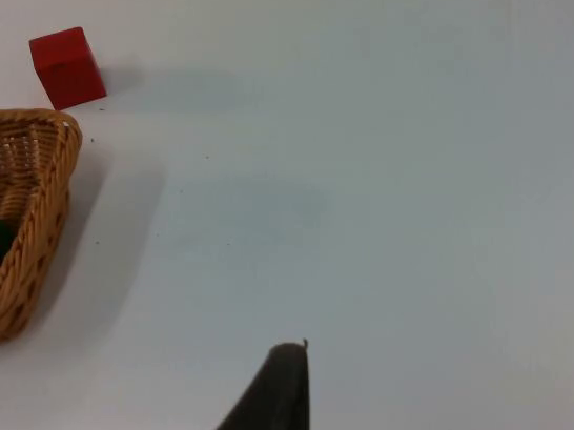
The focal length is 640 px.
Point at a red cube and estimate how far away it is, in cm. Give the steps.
Pixel: (68, 67)
Edges: (54, 32), (78, 104)
Apparent size = √((78 − 54)² + (104 − 32)²) = 76 px
Physical size ≈ 6.7 cm
Depth = focal length × physical size ÷ apparent size = 640 × 6.7 ÷ 76 = 56.4 cm
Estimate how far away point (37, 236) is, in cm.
42.7
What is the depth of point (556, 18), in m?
0.660
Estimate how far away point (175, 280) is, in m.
0.472
